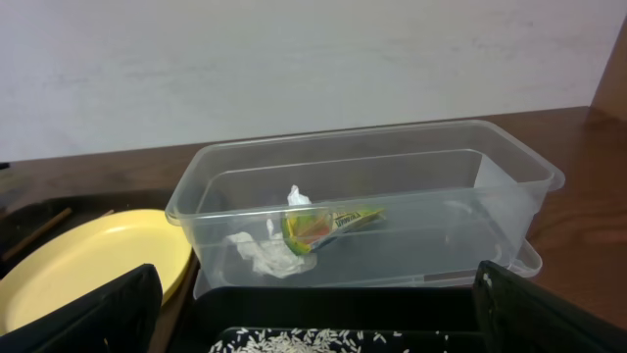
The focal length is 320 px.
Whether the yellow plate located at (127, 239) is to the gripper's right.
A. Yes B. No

B

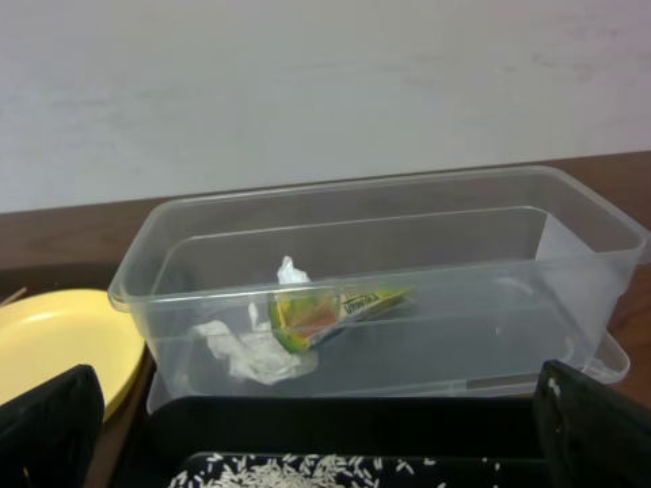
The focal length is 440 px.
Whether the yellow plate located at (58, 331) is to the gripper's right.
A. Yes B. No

B

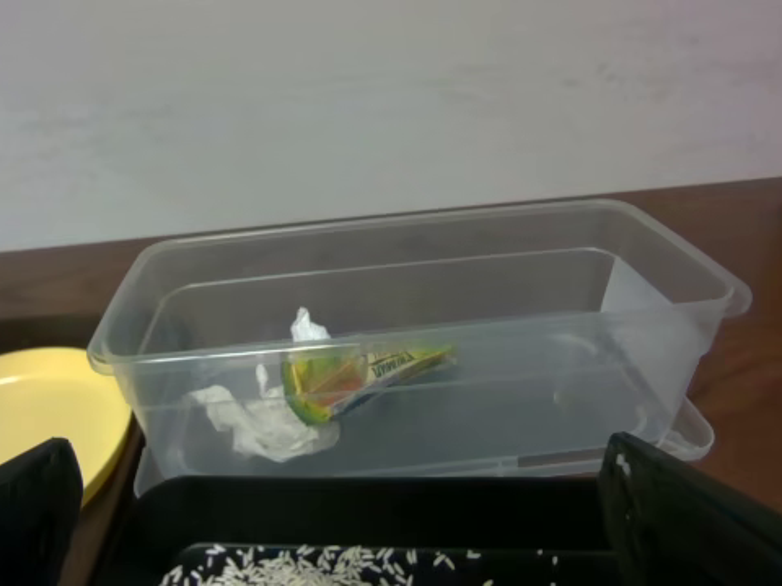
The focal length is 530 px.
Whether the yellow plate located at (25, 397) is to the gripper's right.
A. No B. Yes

A

